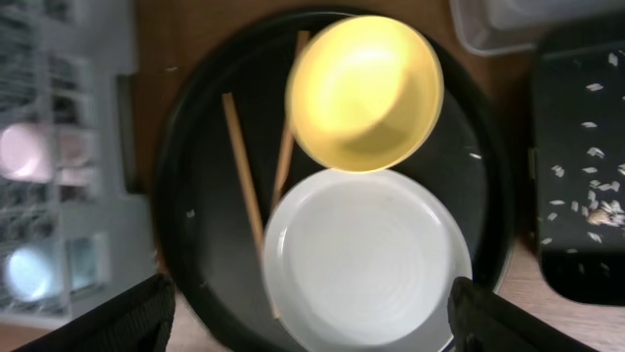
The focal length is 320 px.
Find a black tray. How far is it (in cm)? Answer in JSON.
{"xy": [582, 263], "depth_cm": 23.8}
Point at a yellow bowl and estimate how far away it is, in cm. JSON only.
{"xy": [365, 86], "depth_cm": 28.5}
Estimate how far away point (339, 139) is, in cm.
29.2
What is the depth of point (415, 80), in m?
0.266
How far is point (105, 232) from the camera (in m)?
0.346
